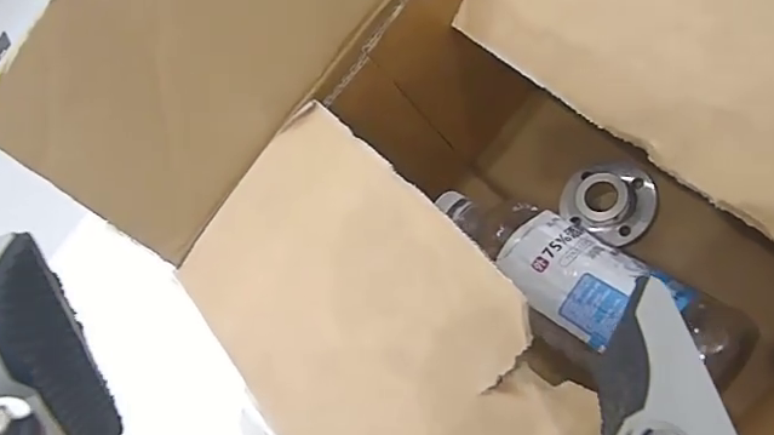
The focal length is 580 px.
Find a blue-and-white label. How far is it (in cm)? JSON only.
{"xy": [585, 290], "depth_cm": 29.1}
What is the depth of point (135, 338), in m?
0.547
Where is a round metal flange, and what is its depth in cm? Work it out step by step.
Pixel: (611, 200)
Endpoints: (573, 174), (650, 223)
Apparent span = sqrt((650 - 573)^2 + (223 - 174)^2) = 91 px
Real span ≈ 5.6 cm
Depth = focal length * real span / apparent span = 580 * 5.6 / 91 = 35.7 cm
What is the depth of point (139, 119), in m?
0.299
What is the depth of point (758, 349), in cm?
30.1
